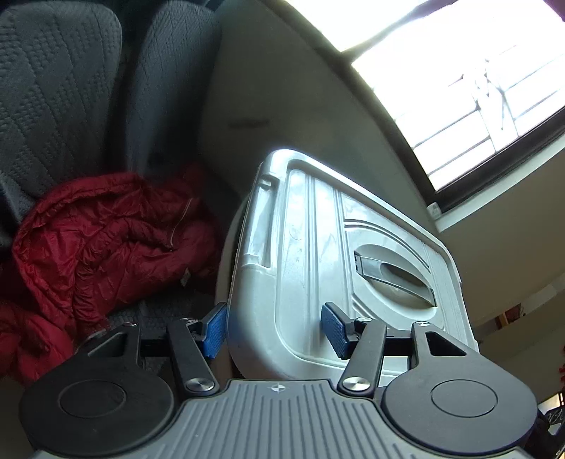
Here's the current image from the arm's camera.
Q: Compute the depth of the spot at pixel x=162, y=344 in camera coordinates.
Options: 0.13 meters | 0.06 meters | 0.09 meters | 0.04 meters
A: 0.09 meters
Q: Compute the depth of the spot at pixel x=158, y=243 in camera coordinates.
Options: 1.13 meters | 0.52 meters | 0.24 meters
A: 0.52 meters
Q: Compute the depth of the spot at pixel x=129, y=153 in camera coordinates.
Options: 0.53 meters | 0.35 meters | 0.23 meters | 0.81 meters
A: 0.53 meters
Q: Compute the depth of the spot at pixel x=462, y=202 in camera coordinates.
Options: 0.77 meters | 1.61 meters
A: 0.77 meters
